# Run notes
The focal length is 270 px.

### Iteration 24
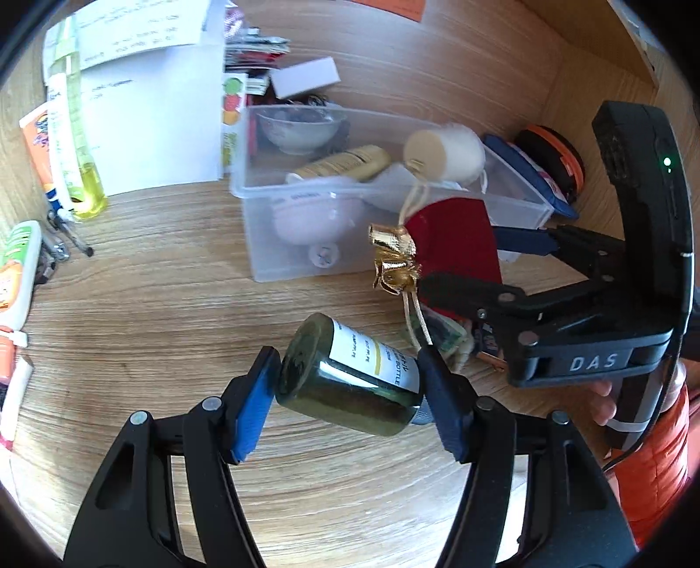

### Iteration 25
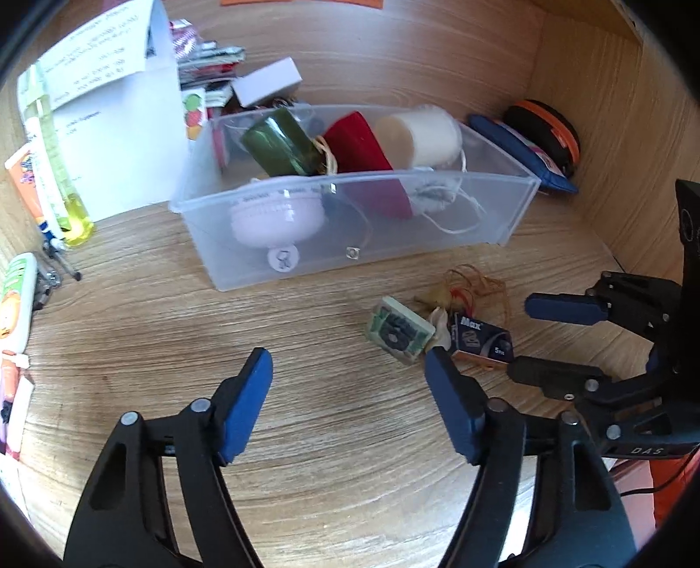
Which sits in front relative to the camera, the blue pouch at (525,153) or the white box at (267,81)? The white box
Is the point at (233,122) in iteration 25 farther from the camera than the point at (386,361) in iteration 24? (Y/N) Y
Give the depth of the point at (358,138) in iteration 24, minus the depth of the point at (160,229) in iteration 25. 6.7 cm
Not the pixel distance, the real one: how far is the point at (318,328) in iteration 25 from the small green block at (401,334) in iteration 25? 4.8 cm
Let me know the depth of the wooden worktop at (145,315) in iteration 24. 13.4 cm
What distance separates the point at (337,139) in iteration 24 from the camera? 26.8 cm
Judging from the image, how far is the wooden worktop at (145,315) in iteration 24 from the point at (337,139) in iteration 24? 25.3 cm
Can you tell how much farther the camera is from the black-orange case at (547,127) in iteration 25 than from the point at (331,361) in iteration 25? 13.5 cm
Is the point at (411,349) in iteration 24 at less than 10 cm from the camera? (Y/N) N
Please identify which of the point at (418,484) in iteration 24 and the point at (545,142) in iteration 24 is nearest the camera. The point at (418,484) in iteration 24
